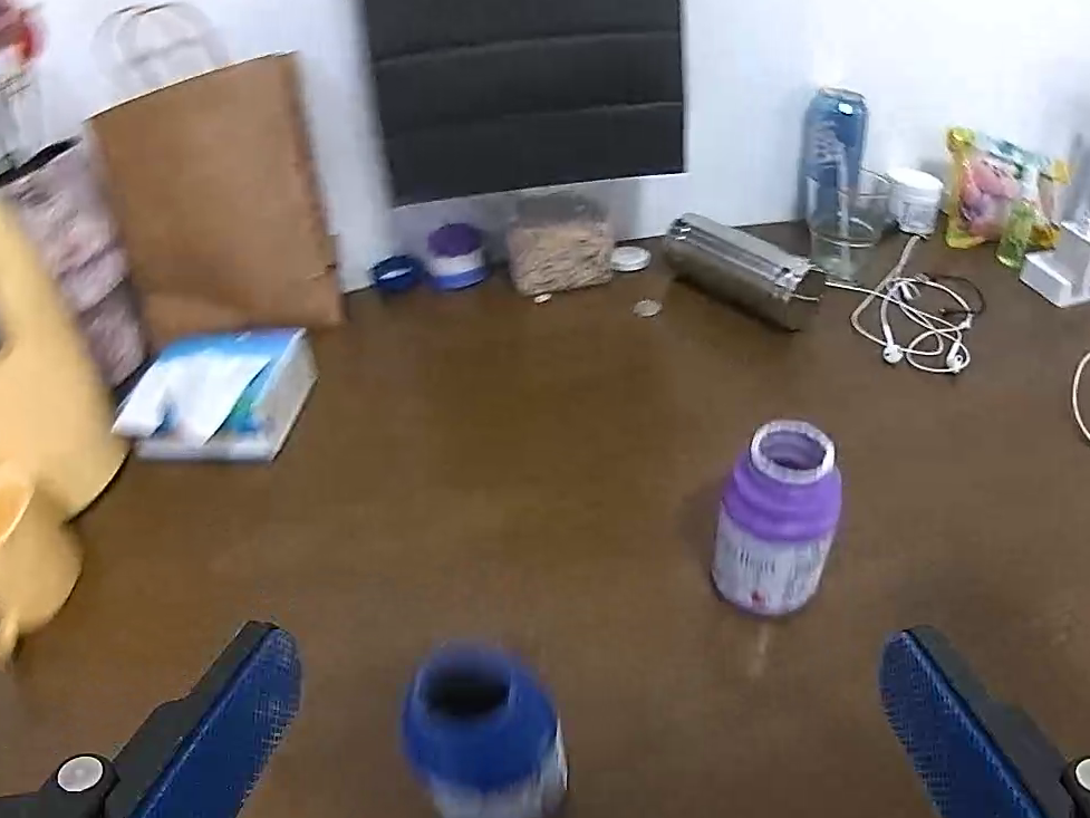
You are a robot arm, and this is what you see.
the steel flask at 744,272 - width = 6.5 centimeters
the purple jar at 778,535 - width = 6.2 centimeters
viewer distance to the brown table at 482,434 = 49.2 centimeters
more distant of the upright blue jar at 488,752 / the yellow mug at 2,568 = The yellow mug
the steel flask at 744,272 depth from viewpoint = 57.9 centimeters
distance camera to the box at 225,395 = 44.7 centimeters
